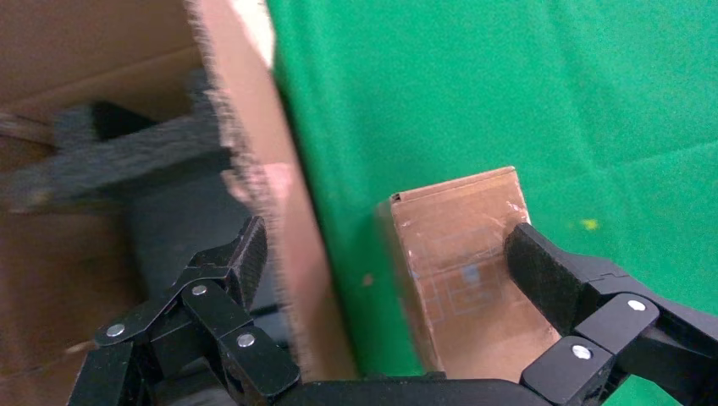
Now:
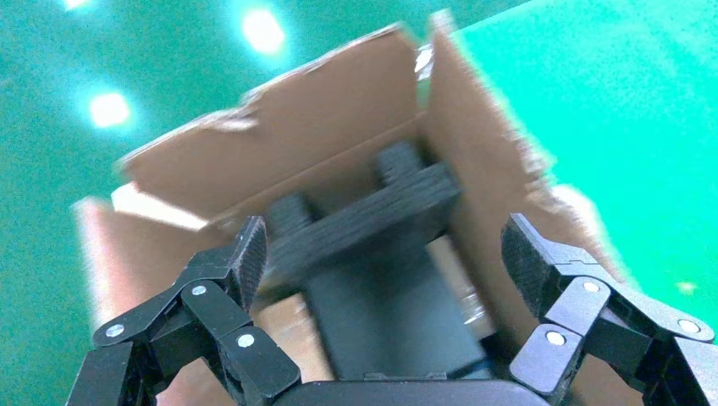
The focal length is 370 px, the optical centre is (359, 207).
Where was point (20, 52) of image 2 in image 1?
out of view
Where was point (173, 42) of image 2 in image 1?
out of view
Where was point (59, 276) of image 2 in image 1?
out of view
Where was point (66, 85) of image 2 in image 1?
out of view
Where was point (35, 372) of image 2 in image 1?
out of view
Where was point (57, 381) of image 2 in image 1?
out of view
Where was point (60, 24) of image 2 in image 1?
out of view
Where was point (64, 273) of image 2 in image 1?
out of view
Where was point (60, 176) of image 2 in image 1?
out of view
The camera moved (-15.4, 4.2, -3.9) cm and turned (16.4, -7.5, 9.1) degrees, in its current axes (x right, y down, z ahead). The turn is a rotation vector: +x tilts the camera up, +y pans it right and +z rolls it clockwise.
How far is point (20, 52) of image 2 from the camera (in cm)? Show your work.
Same point in image 1: out of view, so can't triangulate
Estimated depth ~ 51.4 cm
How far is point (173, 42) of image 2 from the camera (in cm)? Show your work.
Same point in image 1: out of view, so can't triangulate
Estimated depth ~ 49.6 cm
